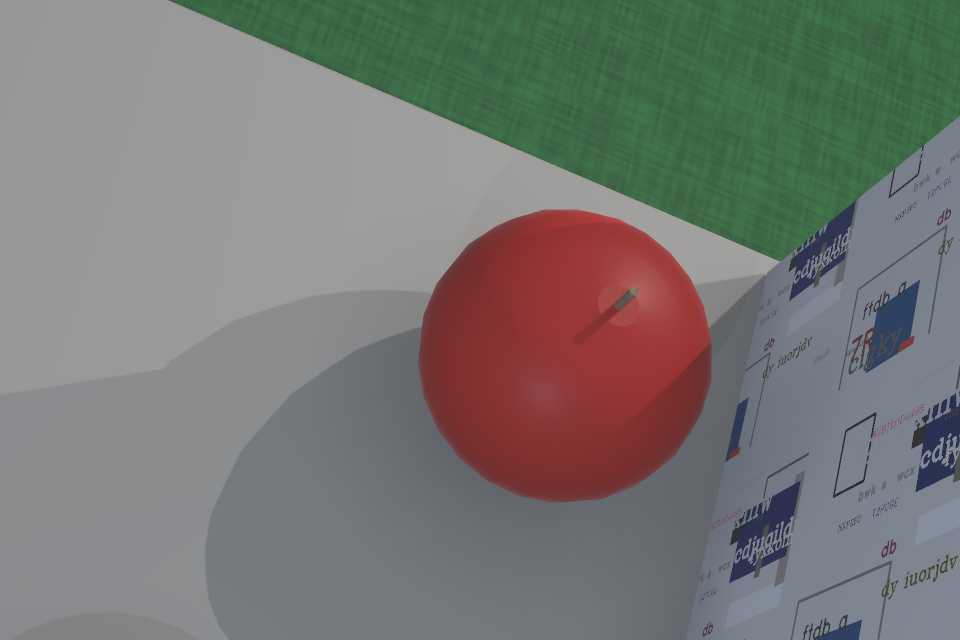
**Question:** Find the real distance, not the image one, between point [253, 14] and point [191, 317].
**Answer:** roughly 829 mm

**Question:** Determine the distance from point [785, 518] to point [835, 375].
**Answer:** roughly 43 mm

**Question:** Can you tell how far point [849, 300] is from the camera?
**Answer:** roughly 478 mm

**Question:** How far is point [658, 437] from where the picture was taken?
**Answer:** roughly 445 mm

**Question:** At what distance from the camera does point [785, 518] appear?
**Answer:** roughly 460 mm

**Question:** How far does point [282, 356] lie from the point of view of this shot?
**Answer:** roughly 485 mm

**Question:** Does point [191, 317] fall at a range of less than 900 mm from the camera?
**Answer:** yes

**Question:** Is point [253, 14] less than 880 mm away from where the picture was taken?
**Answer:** no

